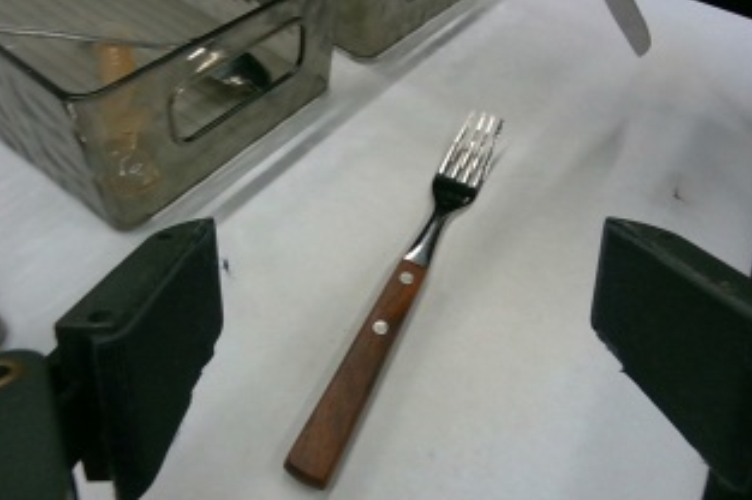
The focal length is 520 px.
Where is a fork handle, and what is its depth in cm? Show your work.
Pixel: (320, 445)
Endpoints: (342, 363), (376, 380)
Size in the image = √((376 − 342)² + (380 − 363)²) = 38 px
Physical size ≈ 1.4 cm
Distance from the camera = focal length × physical size / size in the image = 520 × 1.4 / 38 = 19.2 cm
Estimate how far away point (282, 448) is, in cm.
18.3
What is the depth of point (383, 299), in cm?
21.6
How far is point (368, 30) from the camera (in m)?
0.32
